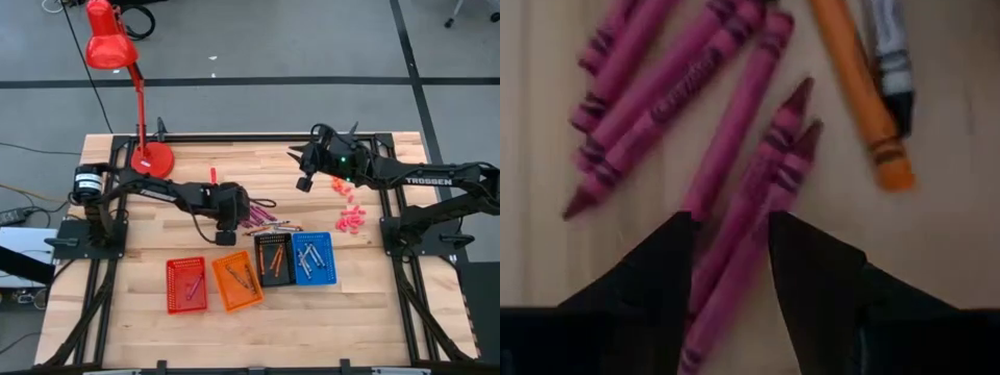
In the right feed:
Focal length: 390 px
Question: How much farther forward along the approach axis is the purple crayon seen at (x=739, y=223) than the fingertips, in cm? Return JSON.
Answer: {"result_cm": 0.5}

